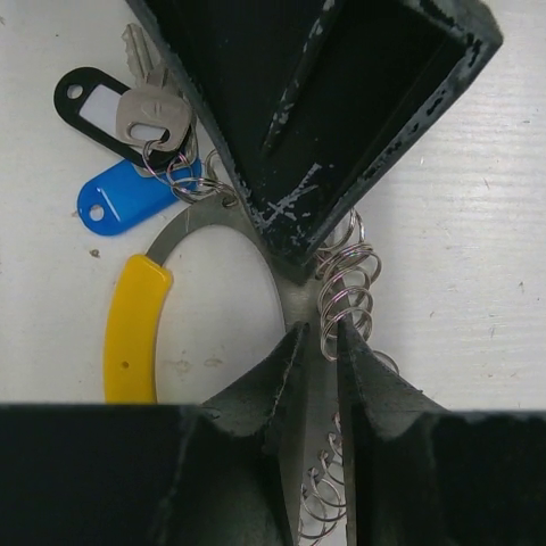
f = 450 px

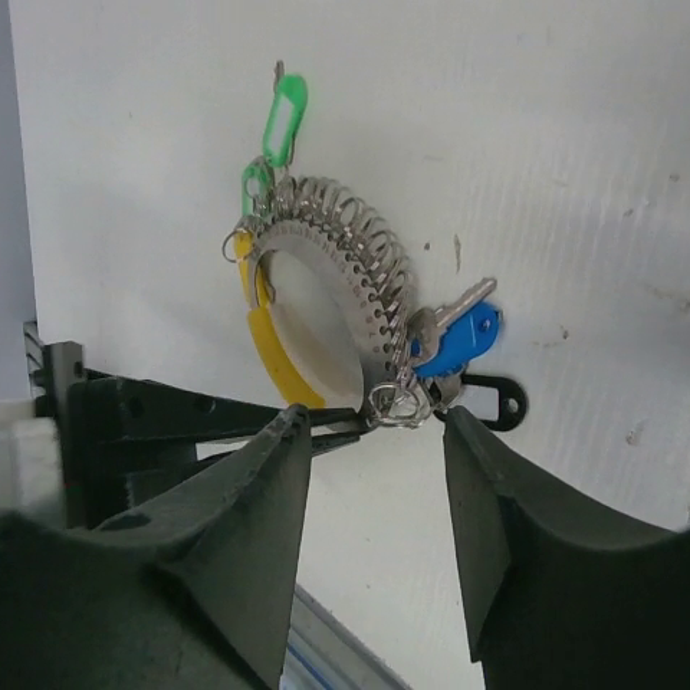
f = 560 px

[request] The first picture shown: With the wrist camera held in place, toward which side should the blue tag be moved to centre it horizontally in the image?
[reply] Right
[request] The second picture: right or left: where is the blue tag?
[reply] Right
